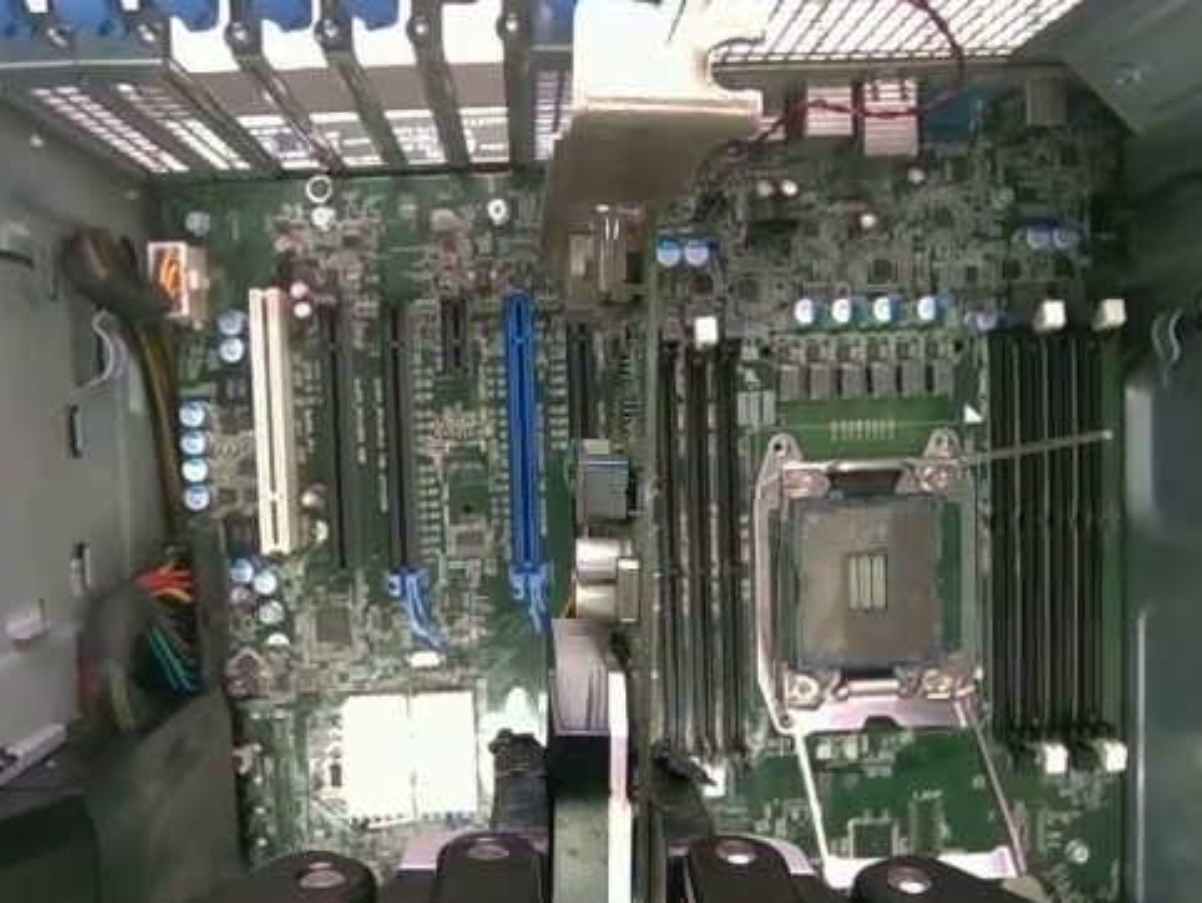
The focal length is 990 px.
**Could you tell me the width of the CPU socket at column 861, row 540, in centimetres? Answer in a sentence.**
Width-wise, the CPU socket at column 861, row 540 comes in at 7.6 centimeters.

**For this image, determine the depth of the motherboard at column 816, row 460. I need it in centimetres. Answer in a sentence.**
The depth at the motherboard at column 816, row 460 is 33.3 centimeters.

